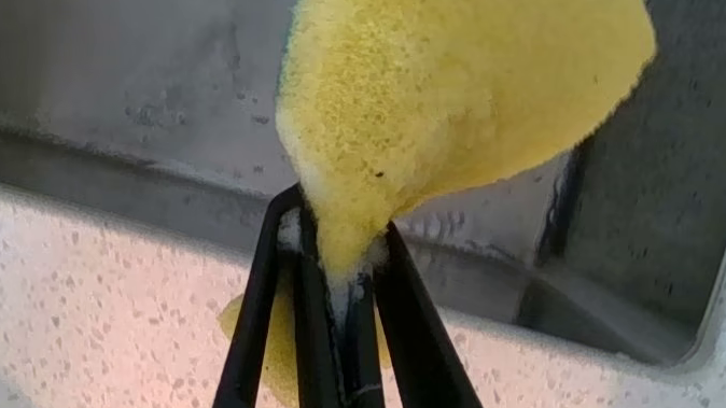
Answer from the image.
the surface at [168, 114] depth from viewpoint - 19.4 inches
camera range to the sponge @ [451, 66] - 3.9 inches
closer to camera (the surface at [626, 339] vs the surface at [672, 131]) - the surface at [626, 339]
